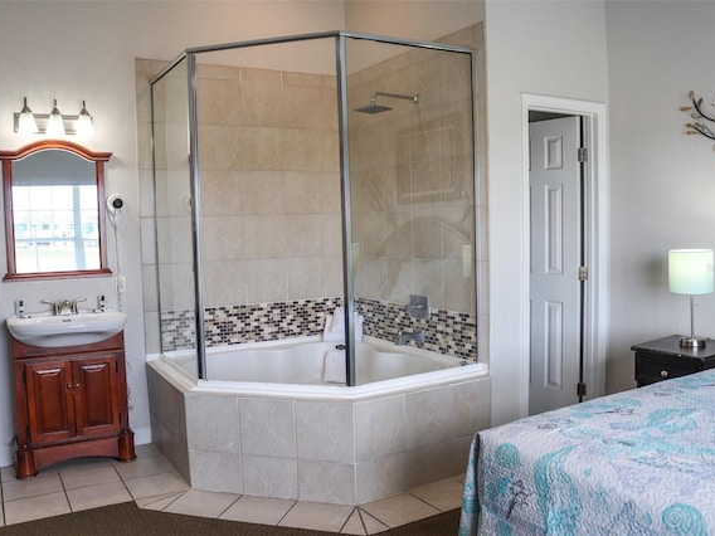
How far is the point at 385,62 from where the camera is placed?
3.41 m

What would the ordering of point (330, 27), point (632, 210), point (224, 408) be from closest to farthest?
point (224, 408), point (632, 210), point (330, 27)

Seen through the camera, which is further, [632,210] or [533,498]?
[632,210]

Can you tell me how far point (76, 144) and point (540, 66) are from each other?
2.66 m

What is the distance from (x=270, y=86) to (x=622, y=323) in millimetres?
2561

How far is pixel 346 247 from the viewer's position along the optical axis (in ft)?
11.0

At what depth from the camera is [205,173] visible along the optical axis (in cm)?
390

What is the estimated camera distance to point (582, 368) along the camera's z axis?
419cm

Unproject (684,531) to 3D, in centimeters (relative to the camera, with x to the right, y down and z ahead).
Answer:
(73, 59, 154)

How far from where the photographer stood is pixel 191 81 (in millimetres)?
3590

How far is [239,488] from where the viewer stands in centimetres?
334

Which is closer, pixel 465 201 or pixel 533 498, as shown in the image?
pixel 533 498

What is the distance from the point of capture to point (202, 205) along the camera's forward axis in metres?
3.83

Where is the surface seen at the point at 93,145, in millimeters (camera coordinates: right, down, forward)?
(-1544, -719, 3955)

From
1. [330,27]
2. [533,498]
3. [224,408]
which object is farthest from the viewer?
[330,27]

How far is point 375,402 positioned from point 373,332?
37cm

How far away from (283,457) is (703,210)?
249 centimetres

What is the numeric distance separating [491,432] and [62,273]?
2.82 m

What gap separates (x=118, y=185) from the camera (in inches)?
158

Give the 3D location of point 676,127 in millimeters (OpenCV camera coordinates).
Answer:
(1711, -753, 3663)

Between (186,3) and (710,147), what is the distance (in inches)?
122

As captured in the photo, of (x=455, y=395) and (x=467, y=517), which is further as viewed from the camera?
(x=455, y=395)

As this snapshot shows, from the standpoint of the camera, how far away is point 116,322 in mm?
3680
